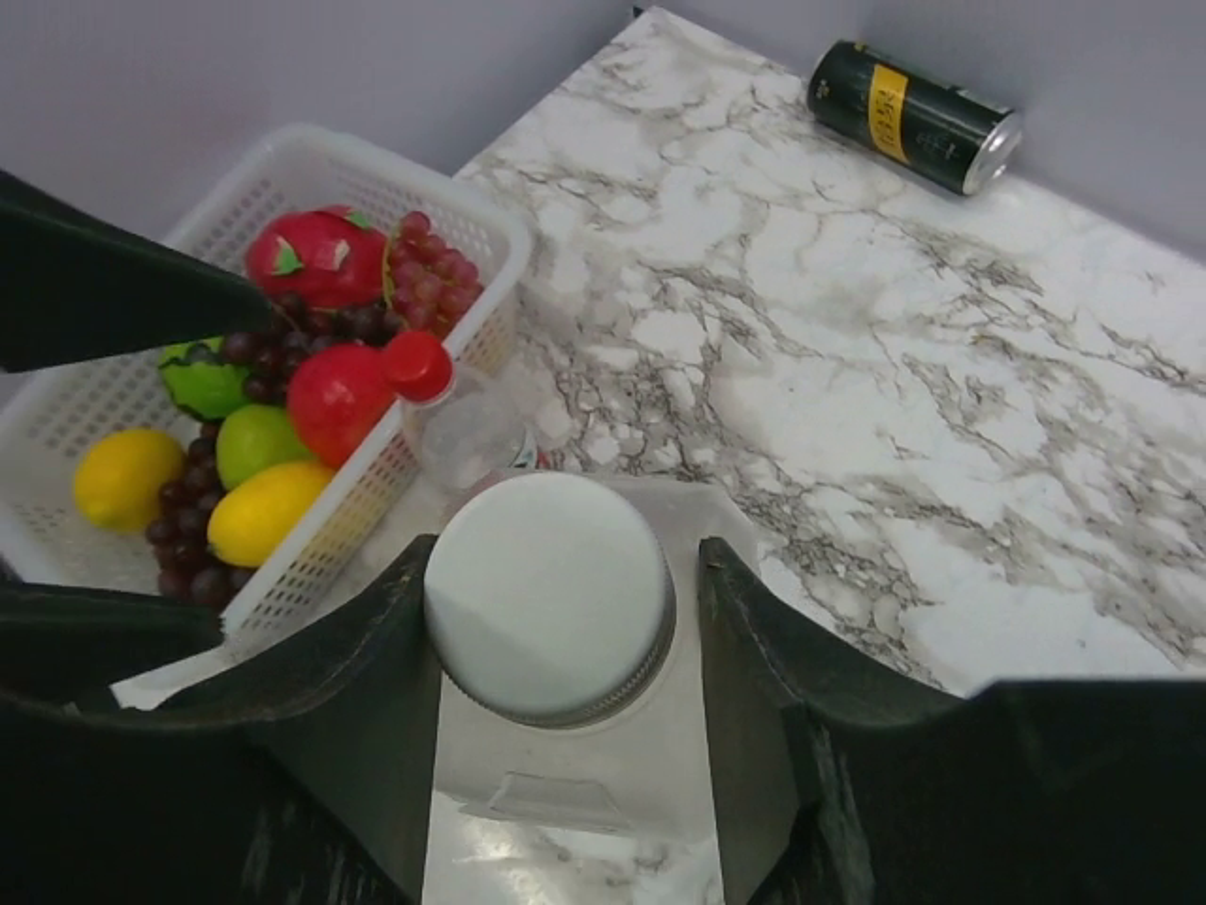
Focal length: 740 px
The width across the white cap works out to 38mm.
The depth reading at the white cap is 114mm.
